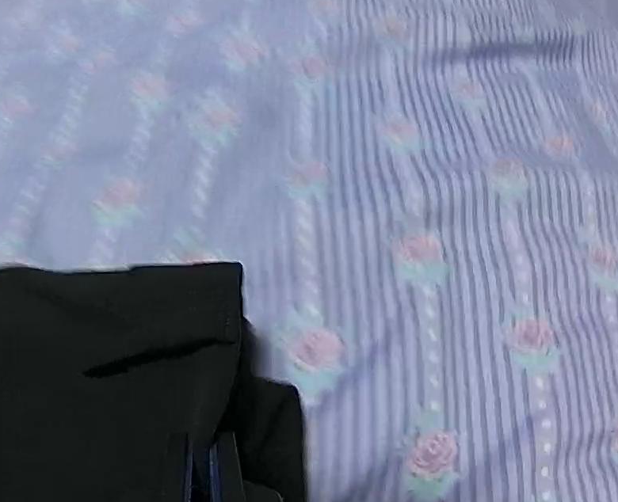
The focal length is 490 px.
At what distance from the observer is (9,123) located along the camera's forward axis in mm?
283

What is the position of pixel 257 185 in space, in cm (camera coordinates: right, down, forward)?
(-2.5, -3.3, 24.7)

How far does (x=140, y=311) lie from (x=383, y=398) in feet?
0.34

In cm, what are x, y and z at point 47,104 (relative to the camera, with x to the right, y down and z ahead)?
(-17.1, -10.6, 29.1)

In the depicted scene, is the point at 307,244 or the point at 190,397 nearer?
the point at 190,397

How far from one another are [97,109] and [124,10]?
5.32 inches

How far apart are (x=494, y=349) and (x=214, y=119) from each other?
0.631ft

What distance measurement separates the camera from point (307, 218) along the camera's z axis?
0.774 ft

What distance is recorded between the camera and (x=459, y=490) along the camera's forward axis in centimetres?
16.7

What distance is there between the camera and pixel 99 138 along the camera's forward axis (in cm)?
26.9

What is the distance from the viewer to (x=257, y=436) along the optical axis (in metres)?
0.17

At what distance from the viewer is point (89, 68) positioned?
1.019 ft

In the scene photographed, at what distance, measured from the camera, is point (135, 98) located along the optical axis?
28.8 centimetres

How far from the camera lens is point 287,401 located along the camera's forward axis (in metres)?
0.17

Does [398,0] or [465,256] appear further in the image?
[398,0]

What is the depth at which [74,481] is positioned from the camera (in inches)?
5.96

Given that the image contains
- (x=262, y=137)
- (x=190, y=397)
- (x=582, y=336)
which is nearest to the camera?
(x=190, y=397)

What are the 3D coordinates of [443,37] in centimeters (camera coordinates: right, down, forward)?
(10.4, -15.5, 32.8)

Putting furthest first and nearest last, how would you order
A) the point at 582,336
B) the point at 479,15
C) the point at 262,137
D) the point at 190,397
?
the point at 479,15
the point at 262,137
the point at 582,336
the point at 190,397

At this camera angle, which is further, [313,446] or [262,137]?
[262,137]

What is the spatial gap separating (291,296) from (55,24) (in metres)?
0.33

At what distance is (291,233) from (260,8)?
214 millimetres

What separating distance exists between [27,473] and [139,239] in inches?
4.78
